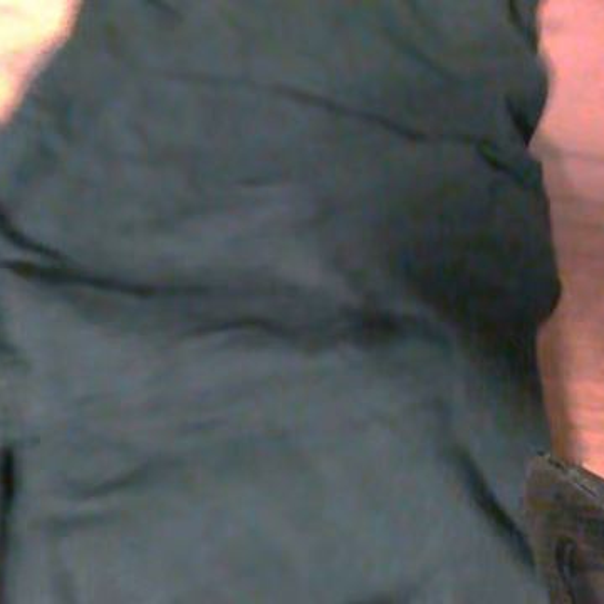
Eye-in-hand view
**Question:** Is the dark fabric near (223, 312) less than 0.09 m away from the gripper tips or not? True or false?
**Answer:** false

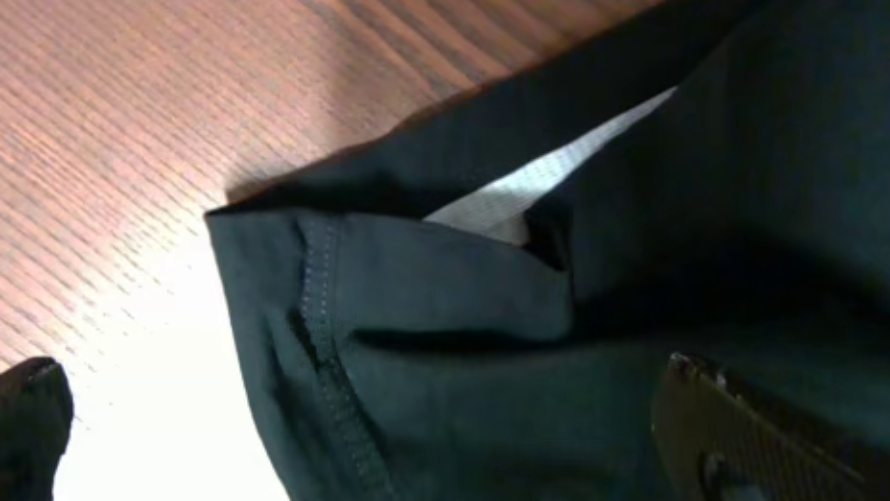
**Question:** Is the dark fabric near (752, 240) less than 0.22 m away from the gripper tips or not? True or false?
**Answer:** true

